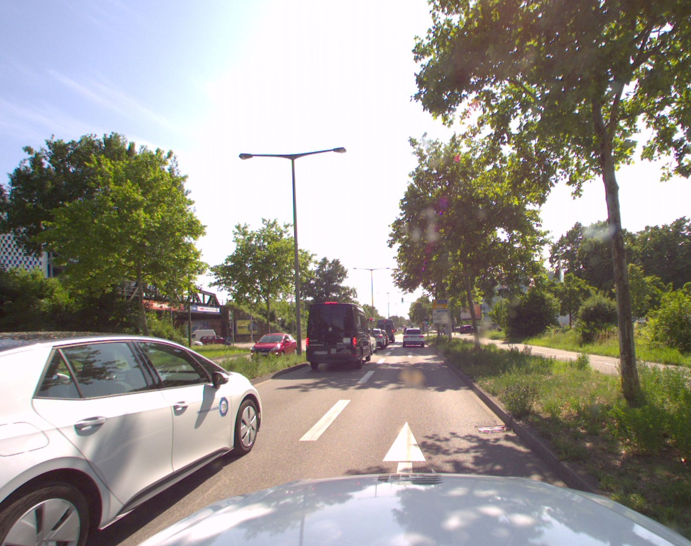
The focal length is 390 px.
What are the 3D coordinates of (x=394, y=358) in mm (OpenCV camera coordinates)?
(2608, 4406, 19859)

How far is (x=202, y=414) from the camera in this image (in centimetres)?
400

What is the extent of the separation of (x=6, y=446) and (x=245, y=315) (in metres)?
73.7

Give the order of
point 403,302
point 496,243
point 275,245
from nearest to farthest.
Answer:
1. point 496,243
2. point 275,245
3. point 403,302

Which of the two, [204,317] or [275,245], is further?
[204,317]

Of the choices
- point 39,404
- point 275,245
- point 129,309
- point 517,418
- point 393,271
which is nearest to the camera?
point 39,404

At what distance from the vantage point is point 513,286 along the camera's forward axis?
21.6 metres

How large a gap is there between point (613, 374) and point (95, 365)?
7.00 metres

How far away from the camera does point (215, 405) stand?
4238 mm

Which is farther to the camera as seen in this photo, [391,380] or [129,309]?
[129,309]

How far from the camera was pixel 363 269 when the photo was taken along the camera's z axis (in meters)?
56.9

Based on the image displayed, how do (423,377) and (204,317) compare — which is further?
(204,317)

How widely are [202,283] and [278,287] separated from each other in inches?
300

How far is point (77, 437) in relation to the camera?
2619 millimetres

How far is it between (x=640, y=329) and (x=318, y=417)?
2208 cm

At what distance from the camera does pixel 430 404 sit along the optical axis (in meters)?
7.50

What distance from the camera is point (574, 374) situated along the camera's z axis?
29.4 ft

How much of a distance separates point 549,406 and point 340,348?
31.4ft

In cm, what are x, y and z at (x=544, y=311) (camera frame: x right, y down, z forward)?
(1826, 337, 3335)

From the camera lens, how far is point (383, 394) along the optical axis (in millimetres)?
8882

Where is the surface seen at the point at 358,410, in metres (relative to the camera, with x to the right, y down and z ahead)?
(0.27, 2.60, 7.28)

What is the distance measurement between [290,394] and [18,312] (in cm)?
3265

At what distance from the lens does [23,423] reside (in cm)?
239
